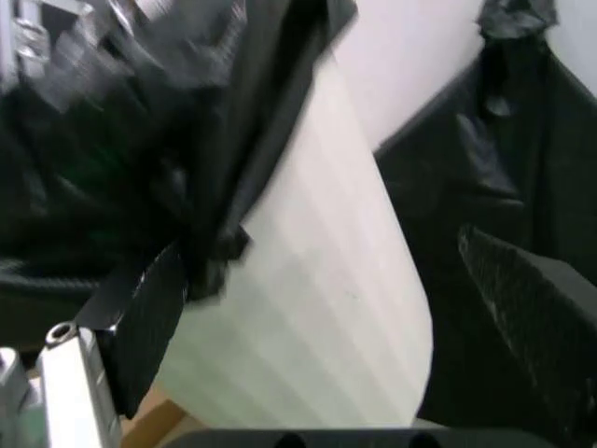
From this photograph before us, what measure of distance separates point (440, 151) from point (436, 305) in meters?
0.139

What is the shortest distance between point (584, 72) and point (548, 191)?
96 millimetres

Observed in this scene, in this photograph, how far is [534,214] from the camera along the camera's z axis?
0.308 meters

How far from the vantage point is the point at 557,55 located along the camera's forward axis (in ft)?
1.013

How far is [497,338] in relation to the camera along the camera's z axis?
0.335 m

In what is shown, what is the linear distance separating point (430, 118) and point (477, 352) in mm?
212

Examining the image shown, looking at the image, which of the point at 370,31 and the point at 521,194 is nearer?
the point at 521,194

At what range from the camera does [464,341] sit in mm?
355

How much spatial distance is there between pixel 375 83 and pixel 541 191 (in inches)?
8.60

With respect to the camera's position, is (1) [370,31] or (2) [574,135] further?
(1) [370,31]

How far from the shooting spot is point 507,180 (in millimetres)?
321

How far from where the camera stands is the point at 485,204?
33.0 cm

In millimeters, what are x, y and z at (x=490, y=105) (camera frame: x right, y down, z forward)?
(214, -99, 327)

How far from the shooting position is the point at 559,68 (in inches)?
11.59

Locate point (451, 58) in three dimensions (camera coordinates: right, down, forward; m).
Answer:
(0.190, -0.153, 0.365)

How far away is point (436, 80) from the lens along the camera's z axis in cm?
37.6

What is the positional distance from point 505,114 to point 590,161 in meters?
0.080

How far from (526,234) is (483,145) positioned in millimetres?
83

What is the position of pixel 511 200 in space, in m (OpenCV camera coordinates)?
(0.231, -0.021, 0.318)

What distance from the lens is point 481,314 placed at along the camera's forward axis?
34.3 cm
